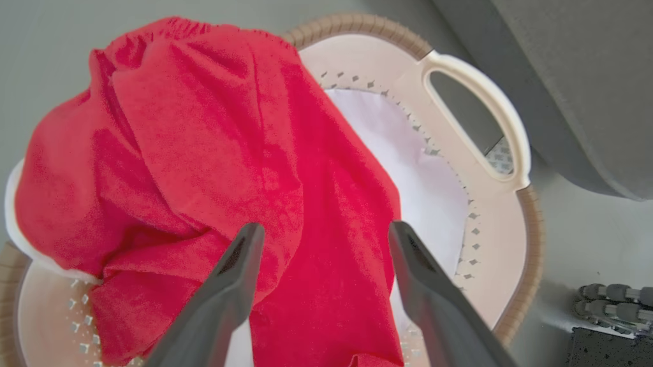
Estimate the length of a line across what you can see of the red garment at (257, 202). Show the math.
Actual size ~ 18.8 cm
Endpoints: (96, 322), (353, 132)
Size in pixels = sqrt((353 - 96)**2 + (322 - 132)**2) = 320 px
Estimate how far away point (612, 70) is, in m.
0.244
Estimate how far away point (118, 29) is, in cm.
29.1
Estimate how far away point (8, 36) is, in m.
0.260
